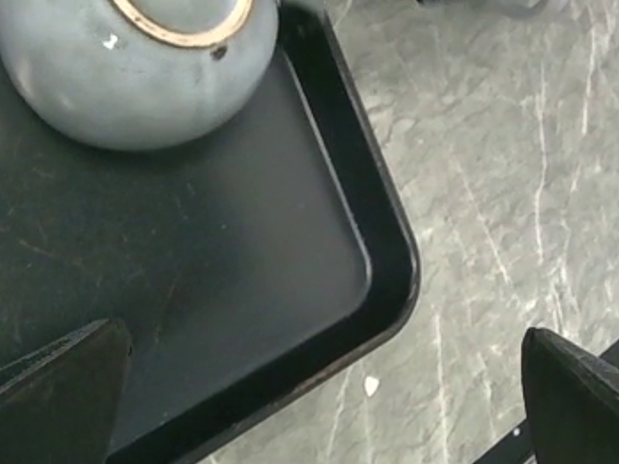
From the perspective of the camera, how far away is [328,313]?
34.4 cm

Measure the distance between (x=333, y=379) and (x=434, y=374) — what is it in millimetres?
66

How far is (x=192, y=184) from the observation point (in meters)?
0.32

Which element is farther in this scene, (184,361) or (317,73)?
(317,73)

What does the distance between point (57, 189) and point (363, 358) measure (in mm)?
166

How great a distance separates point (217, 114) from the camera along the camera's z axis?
10.36 inches

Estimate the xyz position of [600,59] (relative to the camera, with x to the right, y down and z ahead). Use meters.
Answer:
(0.208, -0.123, 0.490)

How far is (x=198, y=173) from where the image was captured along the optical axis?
1.045 ft

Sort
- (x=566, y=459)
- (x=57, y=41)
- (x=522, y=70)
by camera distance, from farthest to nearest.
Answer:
(x=522, y=70)
(x=57, y=41)
(x=566, y=459)

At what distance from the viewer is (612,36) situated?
502 mm

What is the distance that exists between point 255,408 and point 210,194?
97 mm

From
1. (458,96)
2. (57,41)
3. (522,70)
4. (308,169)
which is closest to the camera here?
(57,41)

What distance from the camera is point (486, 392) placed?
0.39 metres

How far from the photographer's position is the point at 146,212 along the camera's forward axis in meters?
0.30

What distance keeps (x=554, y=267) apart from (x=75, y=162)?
0.30m

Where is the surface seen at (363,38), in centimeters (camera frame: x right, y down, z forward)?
(3.0, -10.4, 37.9)

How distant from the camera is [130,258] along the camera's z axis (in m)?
0.30

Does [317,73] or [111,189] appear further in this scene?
[317,73]

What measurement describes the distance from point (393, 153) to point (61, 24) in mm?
199

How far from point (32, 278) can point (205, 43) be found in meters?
0.12

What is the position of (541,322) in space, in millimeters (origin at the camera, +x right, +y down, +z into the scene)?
(145, 56, 424)

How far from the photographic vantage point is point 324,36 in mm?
336

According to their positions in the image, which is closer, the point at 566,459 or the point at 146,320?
the point at 566,459
